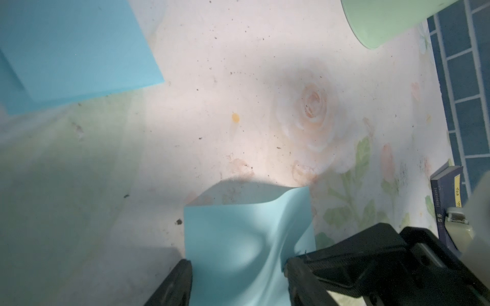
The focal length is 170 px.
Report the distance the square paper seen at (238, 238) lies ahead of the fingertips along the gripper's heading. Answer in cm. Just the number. 1.6
